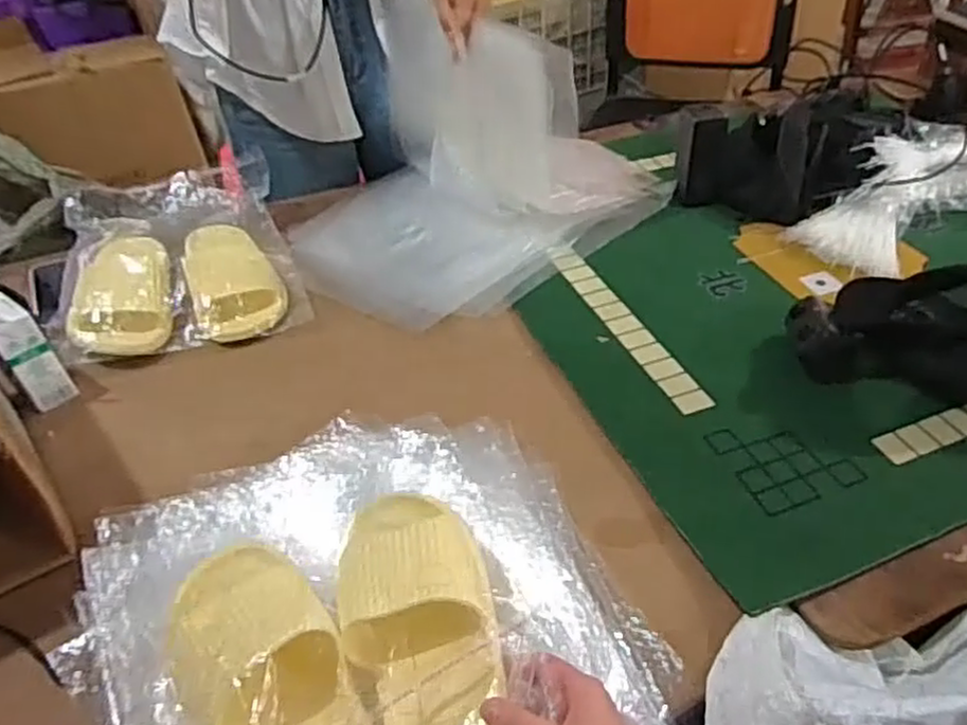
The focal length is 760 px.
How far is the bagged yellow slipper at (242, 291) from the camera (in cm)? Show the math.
Opposite edges: (230, 225), (230, 344)
Physical size across the view ≈ 14.5 cm
Size in the image = 344 - 225 = 119 px
Depth = focal length · physical size / size in the image = 760 · 14.5 / 119 = 92.6 cm
